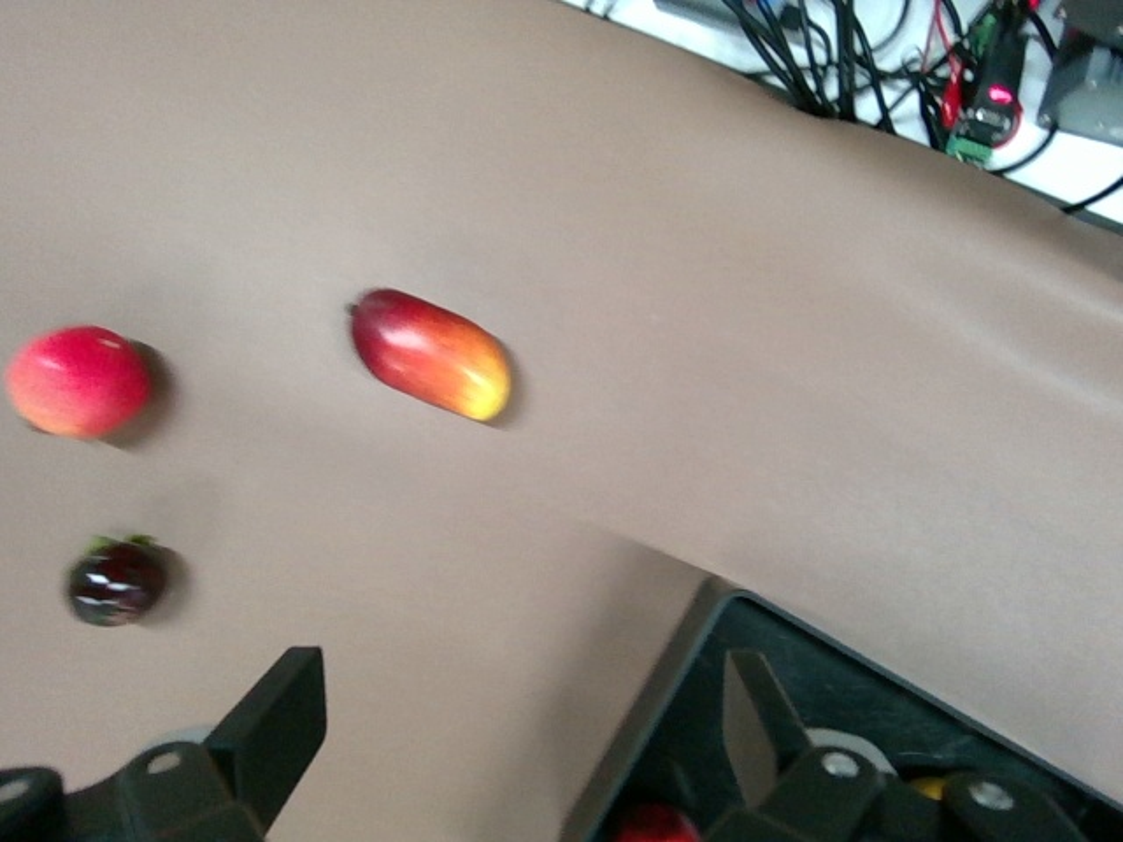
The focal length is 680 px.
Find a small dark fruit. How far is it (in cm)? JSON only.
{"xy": [116, 581], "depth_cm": 46.3}
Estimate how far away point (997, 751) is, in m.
0.465
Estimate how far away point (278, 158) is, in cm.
50.7
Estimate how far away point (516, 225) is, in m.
0.496
